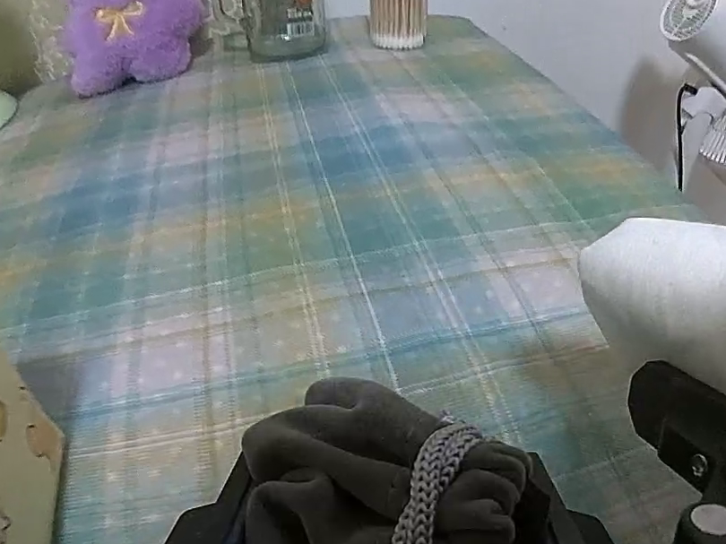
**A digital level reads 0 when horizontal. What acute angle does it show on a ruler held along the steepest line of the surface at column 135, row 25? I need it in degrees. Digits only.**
75

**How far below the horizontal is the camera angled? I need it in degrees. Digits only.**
41

